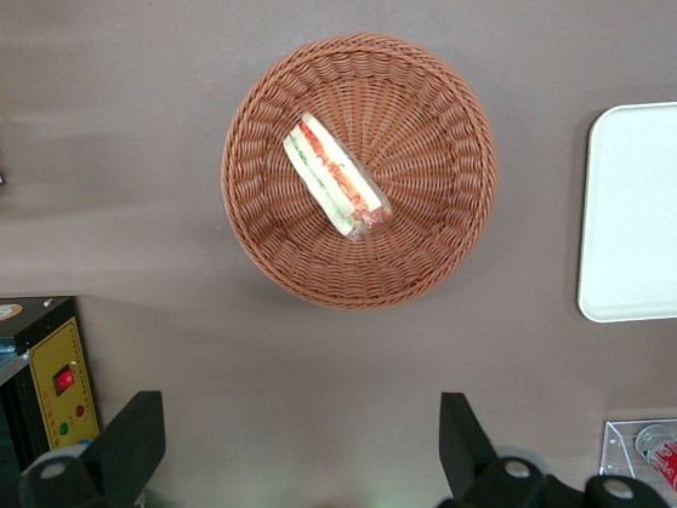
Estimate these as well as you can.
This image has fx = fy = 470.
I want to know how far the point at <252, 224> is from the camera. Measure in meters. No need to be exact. around 0.53 m
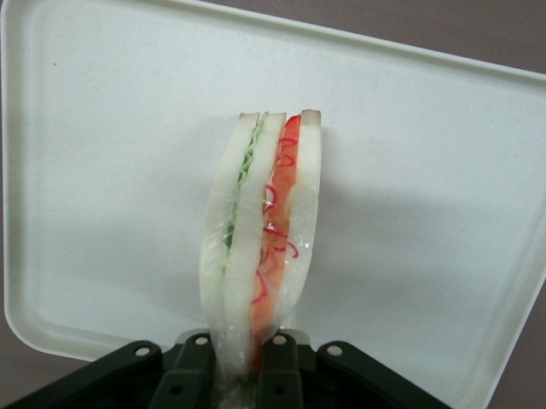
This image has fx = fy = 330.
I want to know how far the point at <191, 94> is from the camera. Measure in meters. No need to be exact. around 0.22 m
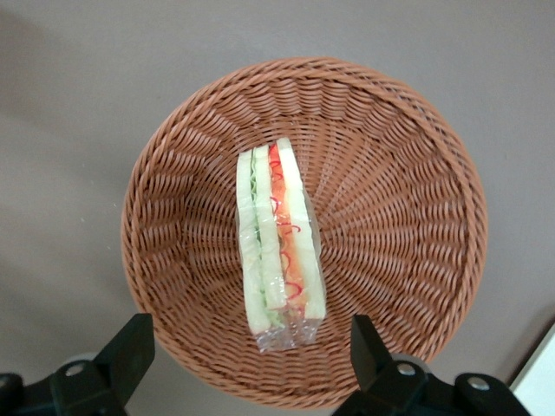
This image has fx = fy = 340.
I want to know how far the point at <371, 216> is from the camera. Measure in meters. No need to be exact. around 0.30 m
